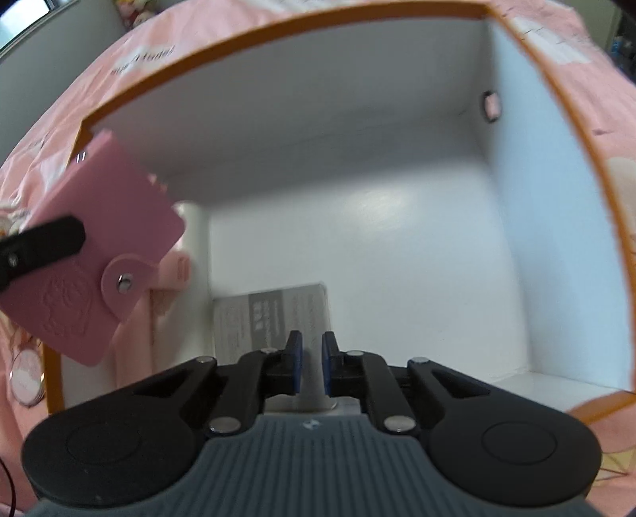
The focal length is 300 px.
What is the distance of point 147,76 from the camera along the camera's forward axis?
0.139 meters

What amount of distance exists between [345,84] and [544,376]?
23.4cm

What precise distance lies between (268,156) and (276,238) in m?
0.076

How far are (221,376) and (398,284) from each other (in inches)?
5.24

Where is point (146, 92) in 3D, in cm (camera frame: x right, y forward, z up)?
(-11.2, 15.0, 11.7)

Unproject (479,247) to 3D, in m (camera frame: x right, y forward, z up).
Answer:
(0.113, 0.181, 0.014)

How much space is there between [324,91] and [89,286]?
0.610ft

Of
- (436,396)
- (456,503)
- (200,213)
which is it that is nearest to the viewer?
(456,503)

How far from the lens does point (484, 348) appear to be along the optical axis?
16.5cm

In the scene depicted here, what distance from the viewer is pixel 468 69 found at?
0.506ft

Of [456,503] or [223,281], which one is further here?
[223,281]

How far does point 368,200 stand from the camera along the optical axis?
206 millimetres

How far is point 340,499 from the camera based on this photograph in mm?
36

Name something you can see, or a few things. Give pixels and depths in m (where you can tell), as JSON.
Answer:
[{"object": "grey printed booklet", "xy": [269, 314]}, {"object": "pink snap wallet", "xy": [99, 255], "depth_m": 0.114}, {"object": "round pink disc", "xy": [26, 377]}]

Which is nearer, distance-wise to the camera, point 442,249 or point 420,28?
point 420,28

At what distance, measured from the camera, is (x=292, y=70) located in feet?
0.520

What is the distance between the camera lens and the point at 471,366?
0.164 meters

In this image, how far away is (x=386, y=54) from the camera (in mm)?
148
